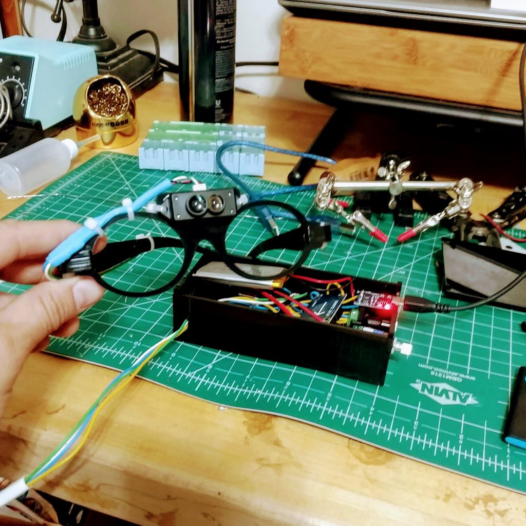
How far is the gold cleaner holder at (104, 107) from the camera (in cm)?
83.3
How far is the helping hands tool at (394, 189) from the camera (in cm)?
67.9
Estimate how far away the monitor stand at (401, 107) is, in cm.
68.0
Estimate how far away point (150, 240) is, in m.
0.529
